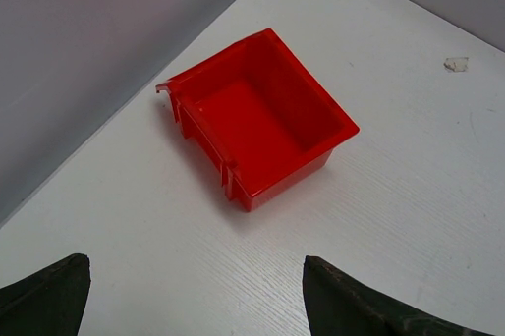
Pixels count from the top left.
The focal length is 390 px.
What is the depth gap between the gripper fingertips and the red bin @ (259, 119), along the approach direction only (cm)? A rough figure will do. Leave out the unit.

28

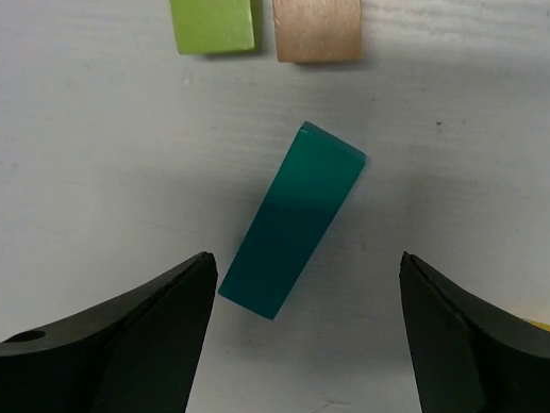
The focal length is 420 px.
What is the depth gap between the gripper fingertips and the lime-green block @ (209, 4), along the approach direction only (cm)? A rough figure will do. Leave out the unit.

4

